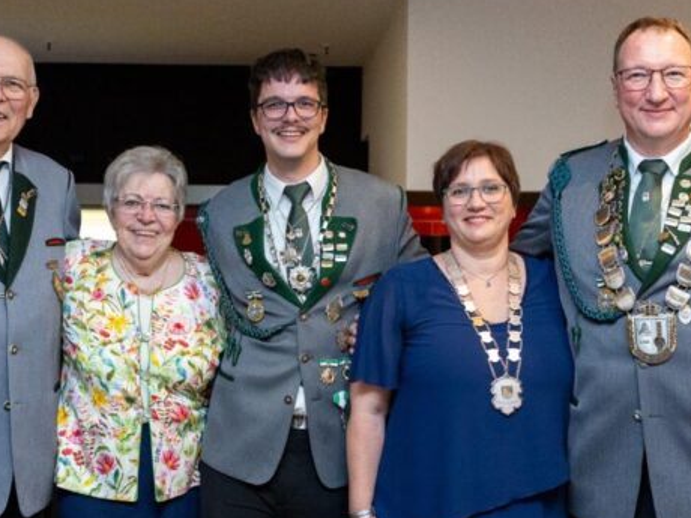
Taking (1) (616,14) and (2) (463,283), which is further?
(1) (616,14)

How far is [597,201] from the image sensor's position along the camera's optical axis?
7.84 ft

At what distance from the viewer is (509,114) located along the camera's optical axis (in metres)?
6.66

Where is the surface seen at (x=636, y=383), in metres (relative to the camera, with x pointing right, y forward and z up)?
(0.58, 2.25, -0.25)

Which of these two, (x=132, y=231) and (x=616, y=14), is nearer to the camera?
(x=132, y=231)

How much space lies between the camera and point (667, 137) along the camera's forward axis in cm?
230

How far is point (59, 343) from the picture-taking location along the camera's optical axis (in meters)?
2.49

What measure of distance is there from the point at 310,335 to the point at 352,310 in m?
0.13

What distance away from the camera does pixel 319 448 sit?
2.47 m

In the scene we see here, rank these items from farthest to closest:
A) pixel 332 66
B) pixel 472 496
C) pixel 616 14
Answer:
pixel 332 66 > pixel 616 14 > pixel 472 496

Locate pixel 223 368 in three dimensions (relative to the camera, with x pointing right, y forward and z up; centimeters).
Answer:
(-28, 257, -25)

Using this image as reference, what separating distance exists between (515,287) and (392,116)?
514 centimetres

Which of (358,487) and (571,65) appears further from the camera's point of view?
(571,65)

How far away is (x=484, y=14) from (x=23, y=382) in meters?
4.80

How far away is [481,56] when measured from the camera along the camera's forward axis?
21.7 feet

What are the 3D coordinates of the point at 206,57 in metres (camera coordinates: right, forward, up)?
(-1.13, 9.04, 1.63)

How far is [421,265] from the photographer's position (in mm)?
2360

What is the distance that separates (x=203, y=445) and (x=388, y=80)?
5459 mm

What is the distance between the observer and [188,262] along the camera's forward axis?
8.79 feet

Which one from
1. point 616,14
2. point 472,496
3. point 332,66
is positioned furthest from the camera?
point 332,66

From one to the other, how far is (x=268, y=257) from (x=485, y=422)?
66 cm

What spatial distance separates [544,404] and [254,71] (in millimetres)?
1032

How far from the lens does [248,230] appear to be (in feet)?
8.54
